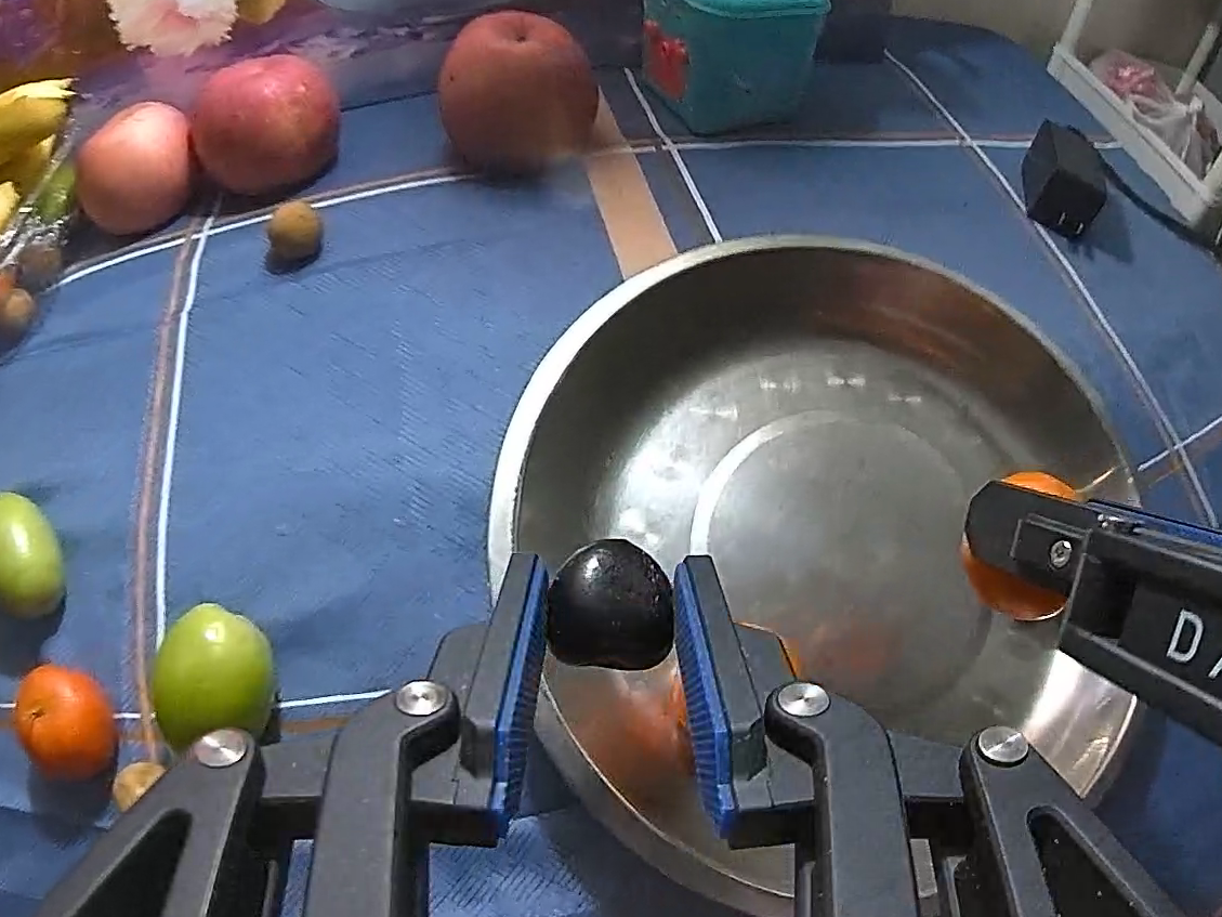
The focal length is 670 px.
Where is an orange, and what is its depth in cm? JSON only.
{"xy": [769, 650], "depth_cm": 9.4}
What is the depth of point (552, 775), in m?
0.168
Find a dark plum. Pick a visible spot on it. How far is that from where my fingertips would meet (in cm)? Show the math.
Where the fingertips would meet: at (600, 569), depth ≈ 13.1 cm
Dark plum: at (611, 605), depth ≈ 12.0 cm
Ahead = object depth - fingertip depth = 12.0 - 13.1 = -1.1 cm
Right of the fingertips ≈ 0.2 cm
Down from the fingertips ≈ 0.4 cm
Distance = √(ahead² + right² + down²) = √((-1.1)² + 0.2² + 0.4²) = 1.2 cm
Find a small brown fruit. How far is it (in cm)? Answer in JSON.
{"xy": [294, 232], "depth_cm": 25.5}
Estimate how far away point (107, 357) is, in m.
0.239
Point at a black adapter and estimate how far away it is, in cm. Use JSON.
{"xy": [1065, 194], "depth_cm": 28.3}
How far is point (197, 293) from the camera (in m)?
0.257
